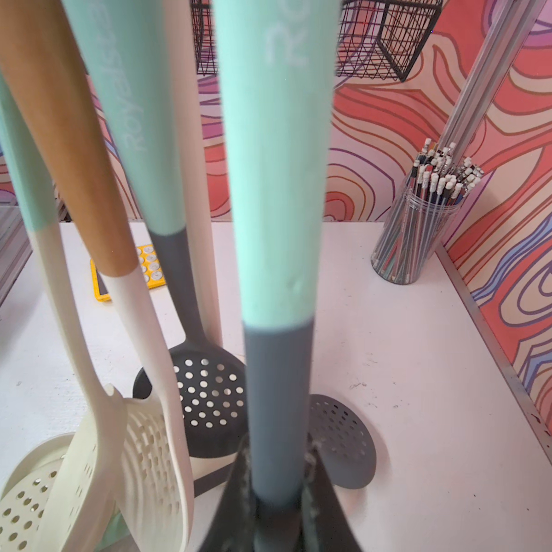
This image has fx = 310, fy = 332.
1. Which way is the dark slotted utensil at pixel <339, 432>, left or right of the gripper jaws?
right
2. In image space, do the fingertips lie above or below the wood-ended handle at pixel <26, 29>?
below
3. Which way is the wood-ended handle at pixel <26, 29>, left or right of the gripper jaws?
left
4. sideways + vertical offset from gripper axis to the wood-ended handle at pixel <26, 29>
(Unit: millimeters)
61 to the left; 104 up
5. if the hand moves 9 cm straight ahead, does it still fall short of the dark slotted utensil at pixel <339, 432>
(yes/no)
yes
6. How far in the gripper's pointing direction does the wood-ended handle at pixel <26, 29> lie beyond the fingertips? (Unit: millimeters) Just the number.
30
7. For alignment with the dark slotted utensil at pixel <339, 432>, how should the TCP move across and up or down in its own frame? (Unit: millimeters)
68 to the right; 197 down
